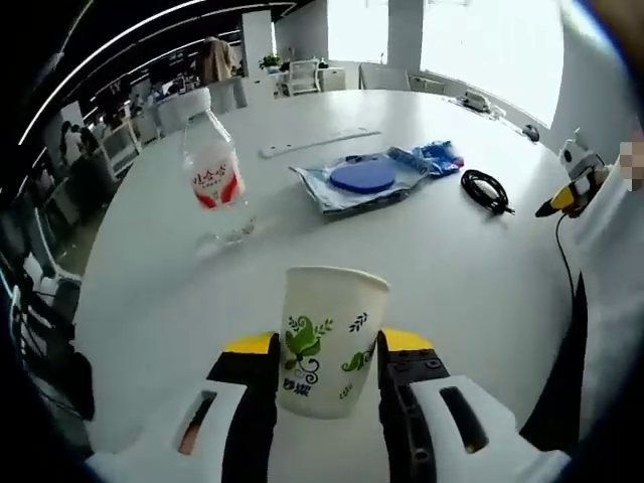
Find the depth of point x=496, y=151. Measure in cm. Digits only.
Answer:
49.0
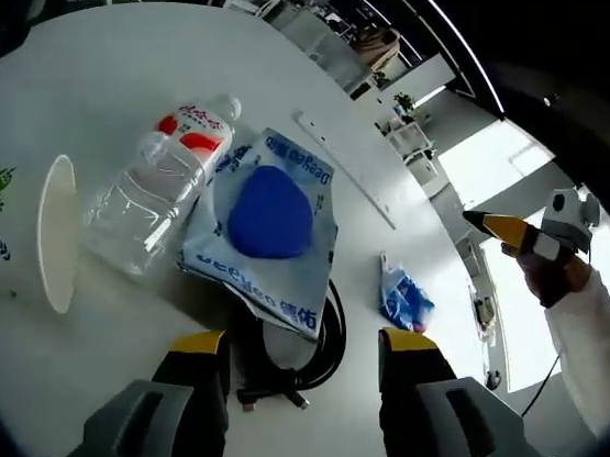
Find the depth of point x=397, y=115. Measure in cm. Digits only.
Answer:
287.3
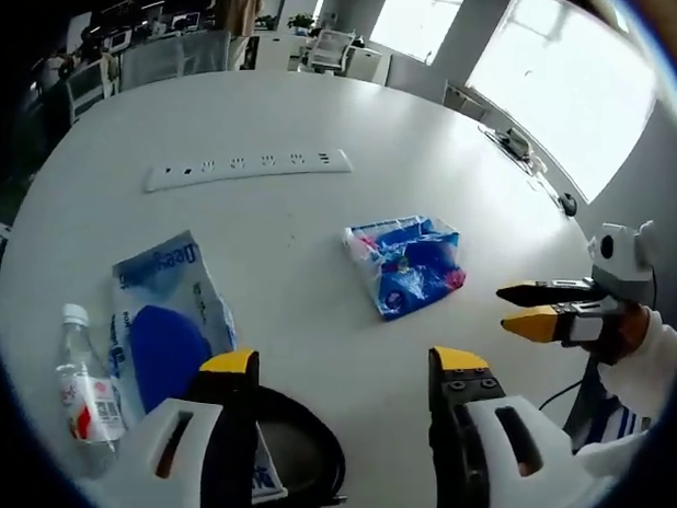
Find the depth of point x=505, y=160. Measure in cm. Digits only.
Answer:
74.5
